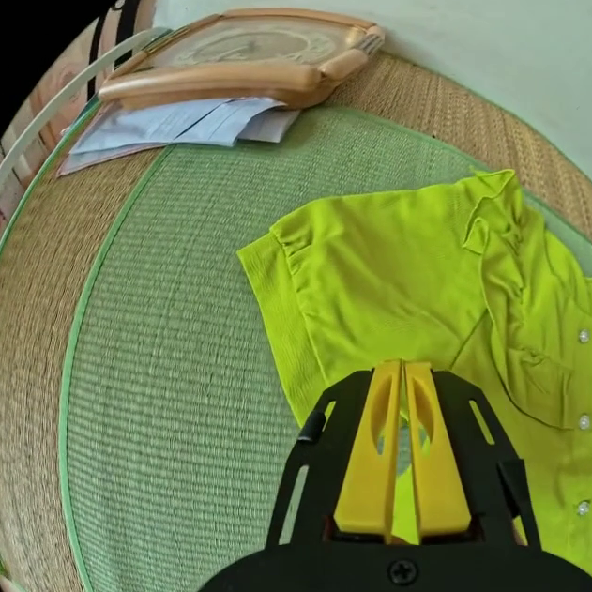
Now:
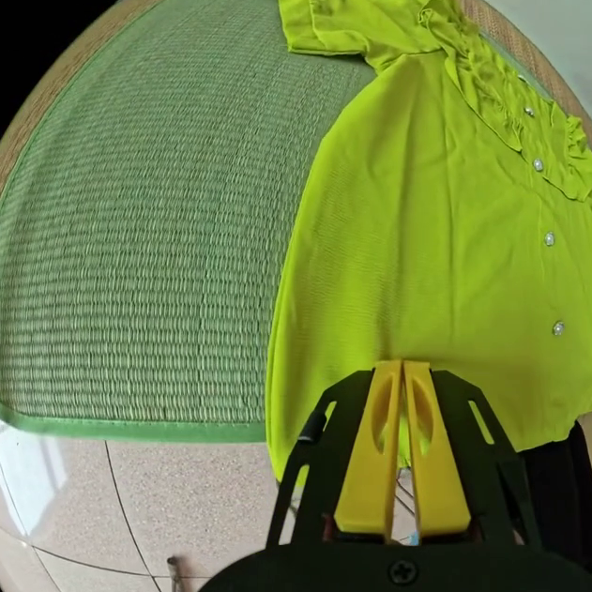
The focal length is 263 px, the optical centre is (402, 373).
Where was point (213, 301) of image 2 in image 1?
hidden
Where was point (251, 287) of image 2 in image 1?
hidden
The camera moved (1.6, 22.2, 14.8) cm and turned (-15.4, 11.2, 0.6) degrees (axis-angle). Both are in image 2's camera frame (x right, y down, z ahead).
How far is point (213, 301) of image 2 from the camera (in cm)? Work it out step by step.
Same point in image 1: hidden, so can't triangulate
Estimated depth ~ 14.0 cm
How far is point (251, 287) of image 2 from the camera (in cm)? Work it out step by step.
Same point in image 1: hidden, so can't triangulate
Estimated depth ~ 15.3 cm
